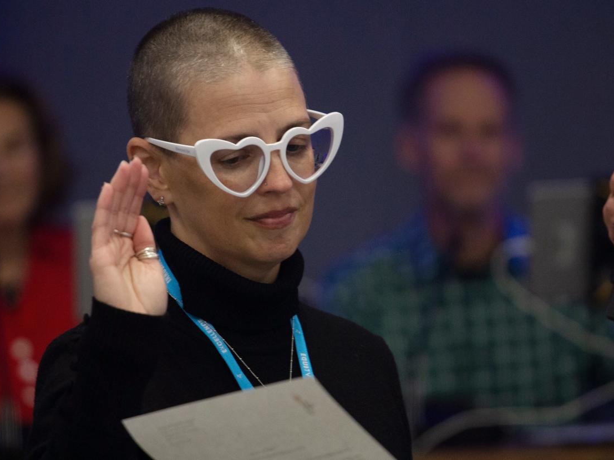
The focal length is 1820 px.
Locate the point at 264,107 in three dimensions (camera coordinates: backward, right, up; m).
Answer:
(-3.04, -0.07, 0.20)

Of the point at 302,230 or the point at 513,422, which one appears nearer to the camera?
the point at 302,230

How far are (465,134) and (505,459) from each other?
63.7 inches

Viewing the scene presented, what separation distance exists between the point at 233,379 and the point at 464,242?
6.16 metres

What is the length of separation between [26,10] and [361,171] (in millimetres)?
1878

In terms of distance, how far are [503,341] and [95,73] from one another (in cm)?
245

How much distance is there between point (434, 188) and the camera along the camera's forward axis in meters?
9.25

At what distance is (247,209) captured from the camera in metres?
3.11

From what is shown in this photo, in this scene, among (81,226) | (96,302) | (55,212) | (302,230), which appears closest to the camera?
(96,302)

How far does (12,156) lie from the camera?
8503mm

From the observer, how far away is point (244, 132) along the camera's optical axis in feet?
9.86

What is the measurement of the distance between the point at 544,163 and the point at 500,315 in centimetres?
92

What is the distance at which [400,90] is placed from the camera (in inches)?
361

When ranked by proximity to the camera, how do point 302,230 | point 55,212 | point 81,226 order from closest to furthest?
point 302,230, point 81,226, point 55,212

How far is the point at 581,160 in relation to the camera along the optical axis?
960cm

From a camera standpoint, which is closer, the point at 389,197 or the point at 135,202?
the point at 135,202

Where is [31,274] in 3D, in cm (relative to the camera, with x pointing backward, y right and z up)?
(-849, -129, -21)

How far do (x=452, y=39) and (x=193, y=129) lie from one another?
6.33 m

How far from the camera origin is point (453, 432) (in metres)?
9.04

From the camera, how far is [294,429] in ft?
8.24

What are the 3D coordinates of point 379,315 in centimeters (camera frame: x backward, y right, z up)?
(-903, 36, -43)

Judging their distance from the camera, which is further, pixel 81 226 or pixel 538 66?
pixel 538 66

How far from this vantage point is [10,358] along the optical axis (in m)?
8.21
